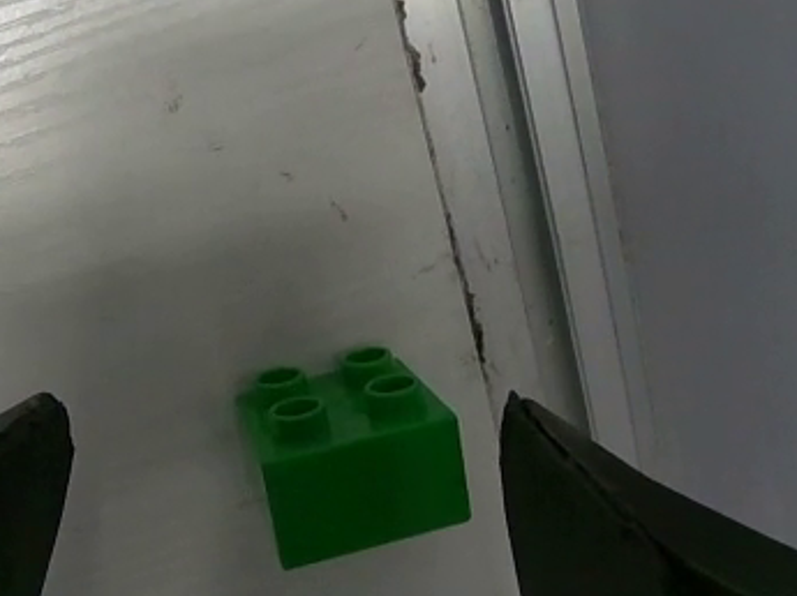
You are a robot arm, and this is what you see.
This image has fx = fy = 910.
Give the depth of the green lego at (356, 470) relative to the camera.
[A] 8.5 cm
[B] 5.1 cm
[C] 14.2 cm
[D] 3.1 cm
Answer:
[C]
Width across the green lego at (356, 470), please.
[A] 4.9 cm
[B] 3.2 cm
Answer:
[B]
